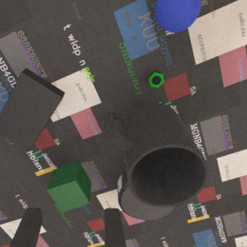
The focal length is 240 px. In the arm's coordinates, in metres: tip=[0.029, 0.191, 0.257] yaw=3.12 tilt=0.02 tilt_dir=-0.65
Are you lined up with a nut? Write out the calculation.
Nut: pixel (158, 82)
Spot straight below the gripper: (93, 78)
Error right in the image ≈ 0.074 m
Error up in the image ≈ -0.002 m
Image right, in the arm's axes = (cos(yaw), sin(yaw)) = (cos(3.12), sin(3.12)) = (-1.000, 0.022)
Image up, in the arm's axes = (-sin(yaw), cos(yaw)) = (-0.022, -1.000)
Move = error right * image right + error up * image up = 0.074 * (-1.000, 0.022) + (-0.002) * (-0.022, -1.000) = (-0.074, 0.004) m
Target = tip + move = (0.029, 0.191) + (-0.074, 0.004) = (-0.045, 0.195) m
Distance to move = sqrt((-0.074)^2 + 0.004^2) = 0.074 m
Lined up (within 0.02 m)? 0.074 >= 0.02, so no
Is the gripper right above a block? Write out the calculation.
Block: pixel (70, 186)
Spot straight below the gripper: (93, 78)
Error right in the image ≈ -0.029 m
Error up in the image ≈ -0.129 m
Image right, in the arm's axes = (cos(yaw), sin(yaw)) = (cos(3.12), sin(3.12)) = (-1.000, 0.022)
Image up, in the arm's axes = (-sin(yaw), cos(yaw)) = (-0.022, -1.000)
Move = error right * image right + error up * image up = -0.029 * (-1.000, 0.022) + (-0.129) * (-0.022, -1.000) = (0.032, 0.128) m
Target = tip + move = (0.029, 0.191) + (0.032, 0.128) = (0.061, 0.319) m
Distance to move = sqrt(0.032^2 + 0.128^2) = 0.132 m
Lined up (within 0.02 m)? 0.132 >= 0.02, so no
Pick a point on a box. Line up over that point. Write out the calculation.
Box: pixel (28, 109)
Spot straight below the gripper: (93, 78)
Error right in the image ≈ -0.075 m
Error up in the image ≈ -0.032 m
Image right, in the arm's axes = (cos(yaw), sin(yaw)) = (cos(3.12), sin(3.12)) = (-1.000, 0.022)
Image up, in the arm's axes = (-sin(yaw), cos(yaw)) = (-0.022, -1.000)
Move = error right * image right + error up * image up = -0.075 * (-1.000, 0.022) + (-0.032) * (-0.022, -1.000) = (0.076, 0.030) m
Target = tip + move = (0.029, 0.191) + (0.076, 0.030) = (0.105, 0.221) m
Distance to move = sqrt(0.076^2 + 0.030^2) = 0.082 m
Already lined up (within 0.02 m)? 0.082 >= 0.02, so no
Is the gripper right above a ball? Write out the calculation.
Ball: pixel (177, 8)
Spot straight below the gripper: (93, 78)
Error right in the image ≈ 0.073 m
Error up in the image ≈ 0.073 m
Image right, in the arm's axes = (cos(yaw), sin(yaw)) = (cos(3.12), sin(3.12)) = (-1.000, 0.022)
Image up, in the arm's axes = (-sin(yaw), cos(yaw)) = (-0.022, -1.000)
Move = error right * image right + error up * image up = 0.073 * (-1.000, 0.022) + 0.073 * (-0.022, -1.000) = (-0.075, -0.071) m
Target = tip + move = (0.029, 0.191) + (-0.075, -0.071) = (-0.046, 0.120) m
Distance to move = sqrt((-0.075)^2 + (-0.071)^2) = 0.103 m
Lined up (within 0.02 m)? 0.103 >= 0.02, so no
